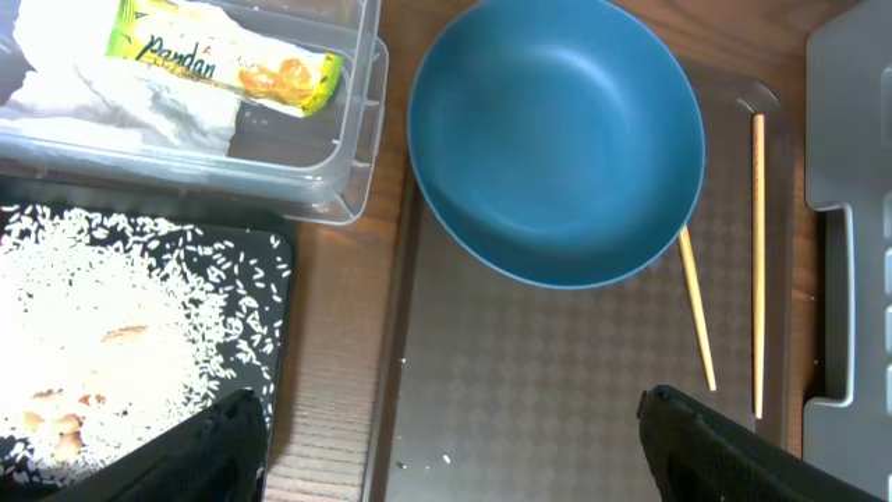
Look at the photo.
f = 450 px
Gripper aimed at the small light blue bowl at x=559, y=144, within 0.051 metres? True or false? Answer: false
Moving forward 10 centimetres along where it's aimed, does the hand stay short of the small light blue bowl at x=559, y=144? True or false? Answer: true
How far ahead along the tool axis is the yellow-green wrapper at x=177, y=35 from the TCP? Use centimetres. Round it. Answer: ~25 centimetres
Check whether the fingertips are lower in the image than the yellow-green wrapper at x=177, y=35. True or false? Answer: true
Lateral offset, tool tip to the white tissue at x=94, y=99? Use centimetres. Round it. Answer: left 21 centimetres
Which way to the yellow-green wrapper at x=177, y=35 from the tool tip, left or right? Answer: left
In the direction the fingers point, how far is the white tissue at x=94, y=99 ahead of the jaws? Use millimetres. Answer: ~210 millimetres
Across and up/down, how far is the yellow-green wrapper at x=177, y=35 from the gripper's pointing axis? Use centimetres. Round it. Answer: left 17 centimetres and up 7 centimetres
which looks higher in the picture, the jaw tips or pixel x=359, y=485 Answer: the jaw tips
